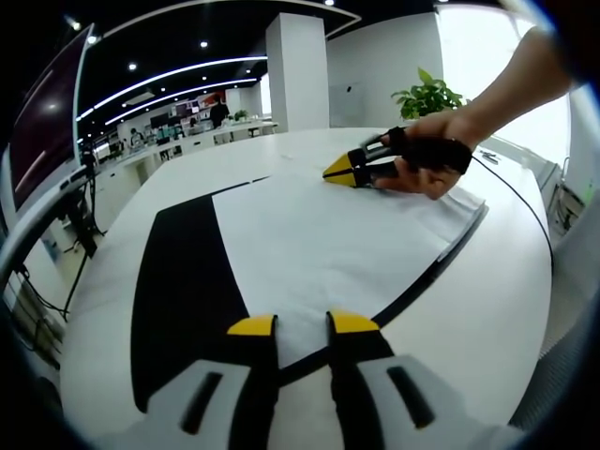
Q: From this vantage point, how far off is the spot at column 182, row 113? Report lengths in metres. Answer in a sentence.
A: The estimated depth of the spot at column 182, row 113 from the camera is 3.530 m.
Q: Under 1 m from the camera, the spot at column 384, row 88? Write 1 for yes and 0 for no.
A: 0
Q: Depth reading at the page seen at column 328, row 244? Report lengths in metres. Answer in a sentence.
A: The estimated depth of the page seen at column 328, row 244 from the camera is 0.183 m.
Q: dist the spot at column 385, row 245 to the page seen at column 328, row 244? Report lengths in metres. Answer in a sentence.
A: The direct distance between the spot at column 385, row 245 and the page seen at column 328, row 244 works out to 0.054 m.
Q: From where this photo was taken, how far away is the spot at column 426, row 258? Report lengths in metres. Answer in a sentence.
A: The image puts the spot at column 426, row 258 at a depth of 0.149 m.
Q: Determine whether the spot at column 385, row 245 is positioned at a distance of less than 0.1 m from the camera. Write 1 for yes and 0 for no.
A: 0
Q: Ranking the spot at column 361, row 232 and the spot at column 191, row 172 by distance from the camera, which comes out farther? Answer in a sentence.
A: Between the spot at column 361, row 232 and the spot at column 191, row 172, the greater distance from the camera belongs to the spot at column 191, row 172.
